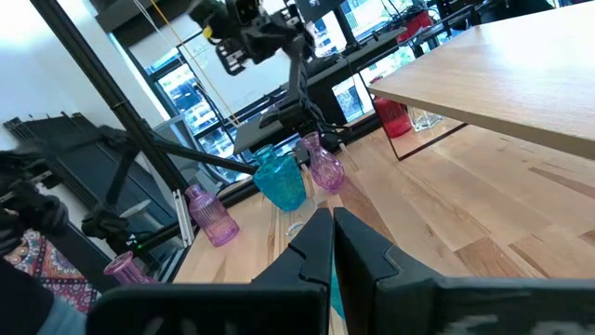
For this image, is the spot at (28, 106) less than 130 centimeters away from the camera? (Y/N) N.
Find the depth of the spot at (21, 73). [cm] Its depth is about 257.3 centimeters.
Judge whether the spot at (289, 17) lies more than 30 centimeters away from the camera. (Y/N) Y.
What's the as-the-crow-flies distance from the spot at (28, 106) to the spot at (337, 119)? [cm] Roughly 281.5 centimeters.
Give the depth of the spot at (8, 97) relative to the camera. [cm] Its depth is about 239.2 centimeters.
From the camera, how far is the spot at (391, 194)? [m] It's about 0.461 meters away.
